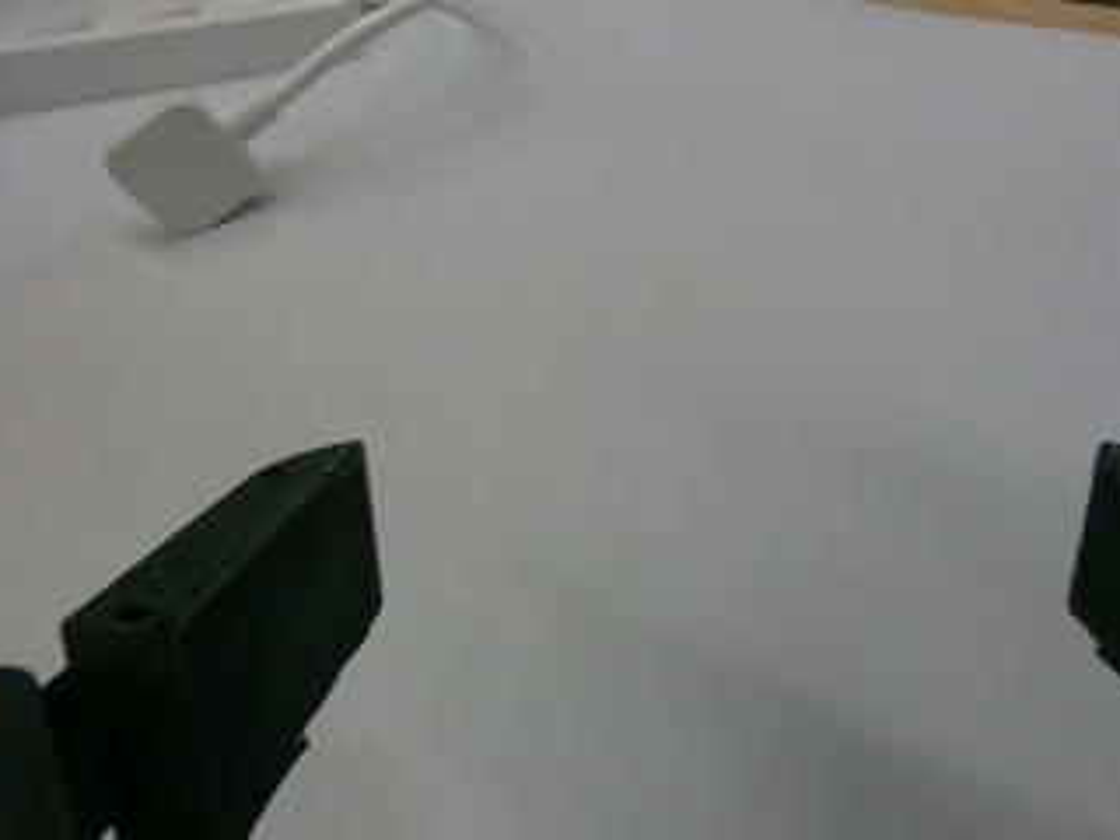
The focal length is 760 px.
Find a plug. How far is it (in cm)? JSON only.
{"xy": [183, 166], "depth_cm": 24.4}
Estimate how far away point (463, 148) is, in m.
0.285
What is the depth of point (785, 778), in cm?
13.0
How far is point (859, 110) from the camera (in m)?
0.288
